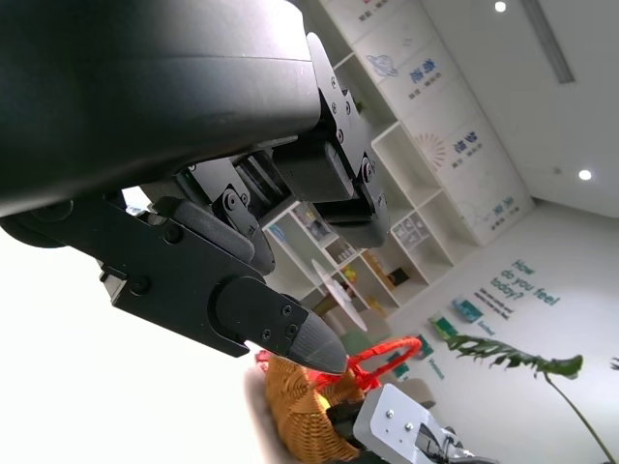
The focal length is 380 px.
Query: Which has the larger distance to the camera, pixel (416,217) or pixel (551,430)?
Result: Pixel (416,217)
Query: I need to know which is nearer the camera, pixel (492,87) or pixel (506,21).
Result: Pixel (506,21)
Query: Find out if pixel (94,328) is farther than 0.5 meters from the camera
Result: Nope
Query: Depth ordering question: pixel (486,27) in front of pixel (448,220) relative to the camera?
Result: Yep
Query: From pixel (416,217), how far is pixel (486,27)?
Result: Approximately 1.72 meters
